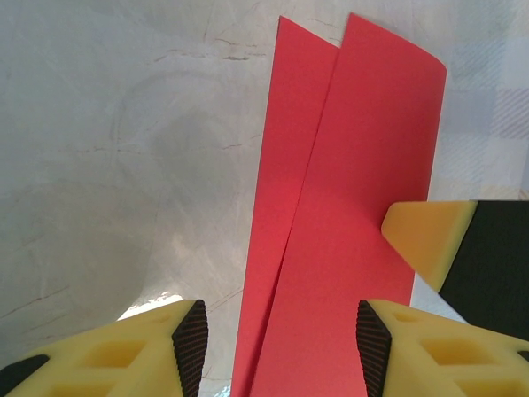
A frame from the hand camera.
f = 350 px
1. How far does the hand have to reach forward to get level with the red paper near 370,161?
approximately 3 inches
